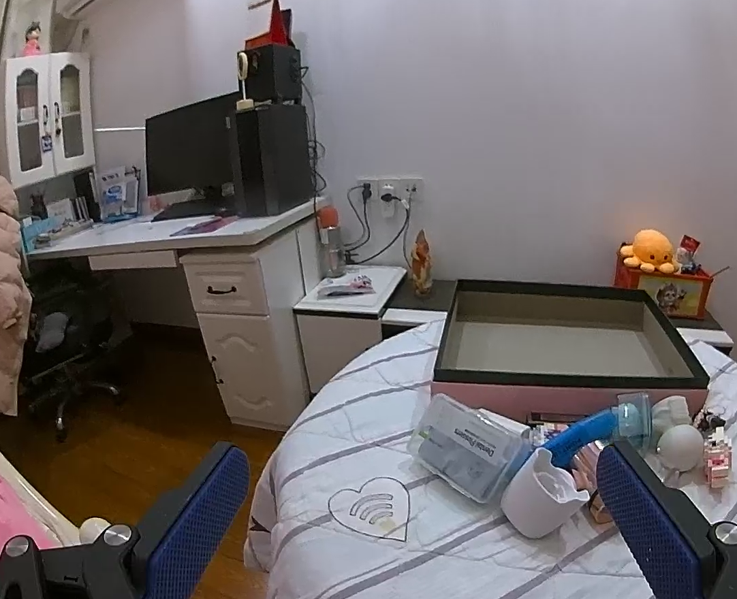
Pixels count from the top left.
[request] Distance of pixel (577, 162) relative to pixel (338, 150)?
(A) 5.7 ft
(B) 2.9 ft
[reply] B
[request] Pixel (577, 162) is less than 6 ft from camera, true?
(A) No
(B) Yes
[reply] B
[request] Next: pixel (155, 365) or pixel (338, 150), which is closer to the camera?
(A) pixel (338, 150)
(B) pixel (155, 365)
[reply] A
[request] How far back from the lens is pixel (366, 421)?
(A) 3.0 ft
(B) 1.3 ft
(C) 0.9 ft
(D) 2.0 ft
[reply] B
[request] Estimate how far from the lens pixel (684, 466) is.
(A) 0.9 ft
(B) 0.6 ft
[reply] A
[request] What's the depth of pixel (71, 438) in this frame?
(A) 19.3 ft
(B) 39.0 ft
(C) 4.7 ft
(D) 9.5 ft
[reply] C
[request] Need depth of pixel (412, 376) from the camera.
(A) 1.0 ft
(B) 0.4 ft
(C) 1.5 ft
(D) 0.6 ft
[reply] C
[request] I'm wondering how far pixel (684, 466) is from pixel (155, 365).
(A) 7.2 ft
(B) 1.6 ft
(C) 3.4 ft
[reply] A
